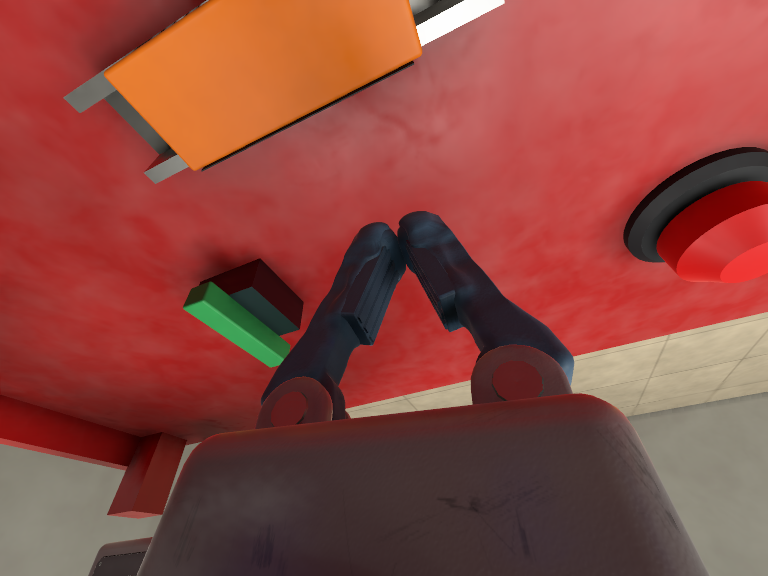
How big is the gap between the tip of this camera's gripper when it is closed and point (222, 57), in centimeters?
11.0

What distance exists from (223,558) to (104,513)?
2.97 metres

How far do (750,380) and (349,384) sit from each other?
3.81m

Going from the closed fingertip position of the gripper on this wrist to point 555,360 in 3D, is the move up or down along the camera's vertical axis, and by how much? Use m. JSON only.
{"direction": "down", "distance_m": 0.033}

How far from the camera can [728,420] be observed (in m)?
2.85

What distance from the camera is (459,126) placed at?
0.708 feet

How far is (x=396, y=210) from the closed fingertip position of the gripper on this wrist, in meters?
0.15

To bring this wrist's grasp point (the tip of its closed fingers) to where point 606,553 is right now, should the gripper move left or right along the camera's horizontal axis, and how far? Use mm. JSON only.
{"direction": "right", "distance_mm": 16}

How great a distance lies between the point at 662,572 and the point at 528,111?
24.0cm

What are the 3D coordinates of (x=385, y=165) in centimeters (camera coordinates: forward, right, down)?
(23.3, 0.1, -8.9)

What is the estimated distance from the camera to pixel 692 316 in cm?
40.3

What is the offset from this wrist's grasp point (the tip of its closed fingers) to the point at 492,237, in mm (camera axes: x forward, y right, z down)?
(168, 91, -27)

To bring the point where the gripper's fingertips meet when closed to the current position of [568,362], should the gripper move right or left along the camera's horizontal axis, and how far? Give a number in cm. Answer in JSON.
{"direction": "right", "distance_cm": 3.0}

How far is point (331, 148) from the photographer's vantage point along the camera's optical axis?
222 millimetres

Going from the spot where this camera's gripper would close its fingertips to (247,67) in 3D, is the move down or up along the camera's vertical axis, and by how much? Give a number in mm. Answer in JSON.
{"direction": "up", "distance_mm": 77}

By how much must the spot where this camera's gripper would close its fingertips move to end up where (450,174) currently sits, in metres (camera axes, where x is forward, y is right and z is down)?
(0.120, 0.043, -0.067)

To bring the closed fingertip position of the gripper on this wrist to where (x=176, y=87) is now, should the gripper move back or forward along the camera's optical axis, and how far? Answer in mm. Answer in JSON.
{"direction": "forward", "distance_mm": 21}

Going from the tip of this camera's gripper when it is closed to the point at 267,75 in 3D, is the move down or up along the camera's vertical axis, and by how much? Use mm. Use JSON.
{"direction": "up", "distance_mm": 75}

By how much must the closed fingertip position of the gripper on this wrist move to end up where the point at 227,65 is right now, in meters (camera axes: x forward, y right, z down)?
(0.016, -0.074, -0.077)

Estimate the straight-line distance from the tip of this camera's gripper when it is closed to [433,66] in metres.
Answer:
0.13
